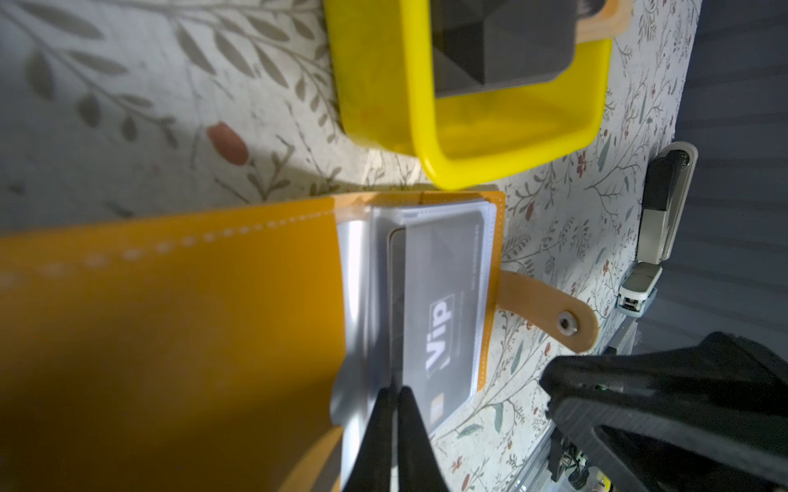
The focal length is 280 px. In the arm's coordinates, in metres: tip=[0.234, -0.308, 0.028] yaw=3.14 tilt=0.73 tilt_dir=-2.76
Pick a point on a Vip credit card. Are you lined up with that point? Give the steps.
Vip credit card: at (439, 313)
Going straight down, the gripper lands at: (364, 381)
Error right in the picture ≈ 0.026 m
Error up in the picture ≈ 0.023 m
Picture right, in the arm's axes = (cos(yaw), sin(yaw)) = (cos(3.14), sin(3.14)) = (-1.000, 0.002)
Picture up, in the arm's axes = (-sin(yaw), cos(yaw)) = (-0.002, -1.000)
Move = error right × picture right + error up × picture up = 0.026 × (-1.000, 0.002) + 0.023 × (-0.002, -1.000) = (-0.026, -0.023) m
Target = tip + move = (0.234, -0.308) + (-0.026, -0.023) = (0.208, -0.331) m
Distance to move = √((-0.026)² + (-0.023)²) = 0.035 m
Lined up (within 0.02 m)? 0.035 ≥ 0.02, so no
